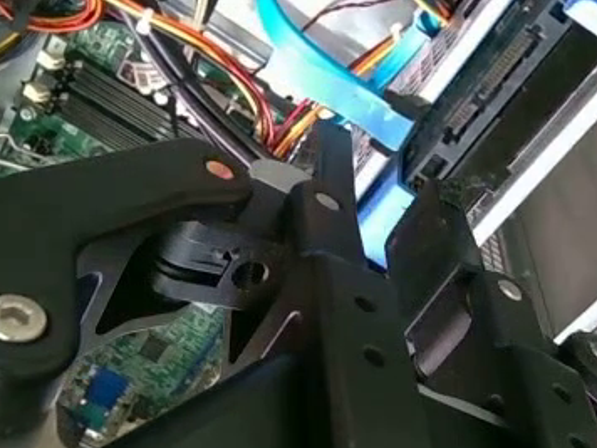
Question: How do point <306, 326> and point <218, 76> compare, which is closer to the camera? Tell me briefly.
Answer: That's point <306, 326>.

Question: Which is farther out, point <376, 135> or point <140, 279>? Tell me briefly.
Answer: The farther one is point <376, 135>.

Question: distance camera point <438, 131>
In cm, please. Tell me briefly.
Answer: Looks like 19.5 cm.

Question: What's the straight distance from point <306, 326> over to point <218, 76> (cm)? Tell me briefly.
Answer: Estimated: 25.6 cm.

